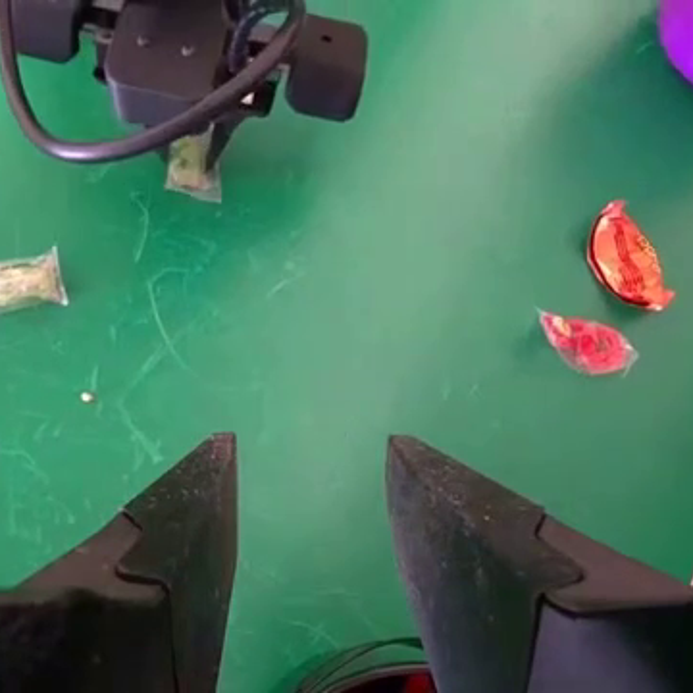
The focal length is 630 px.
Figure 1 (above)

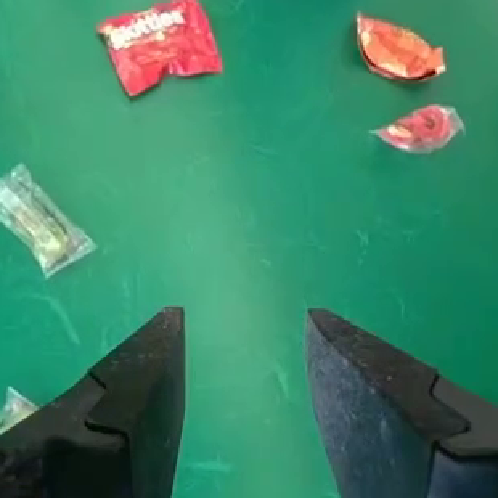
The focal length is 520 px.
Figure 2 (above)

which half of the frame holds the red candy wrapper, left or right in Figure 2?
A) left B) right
A
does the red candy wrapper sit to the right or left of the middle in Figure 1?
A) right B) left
A
